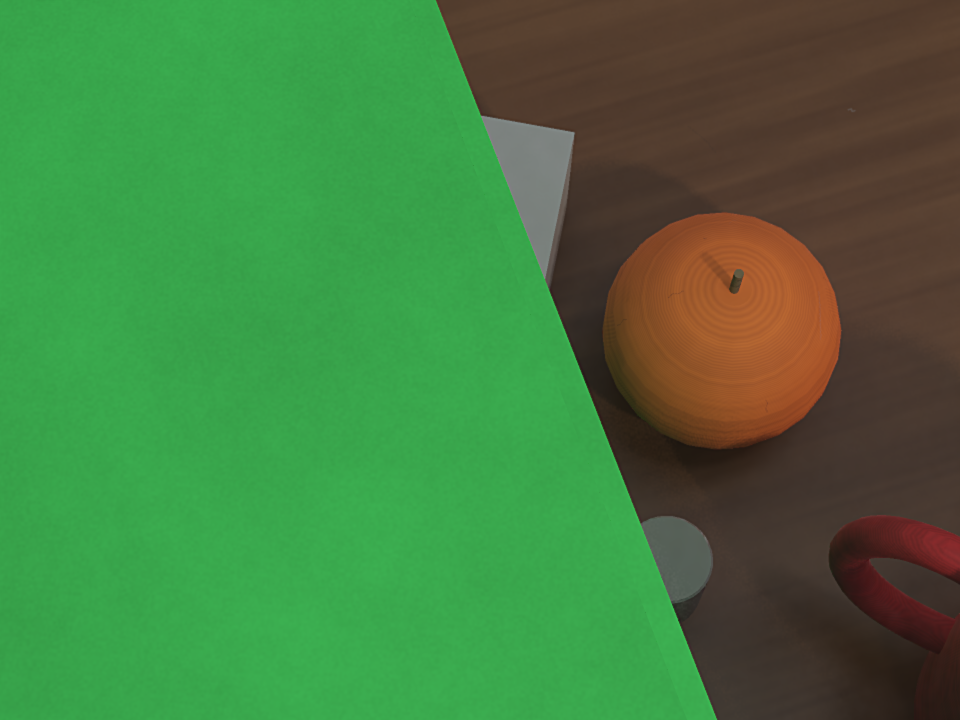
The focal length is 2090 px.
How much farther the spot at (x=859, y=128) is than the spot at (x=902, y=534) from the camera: 5 in.
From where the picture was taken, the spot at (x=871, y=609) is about 21 in away.
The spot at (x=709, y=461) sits 22 in from the camera.
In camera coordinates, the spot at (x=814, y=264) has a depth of 21 in.
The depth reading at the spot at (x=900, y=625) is 21 in.
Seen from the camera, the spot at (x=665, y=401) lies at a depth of 21 in.
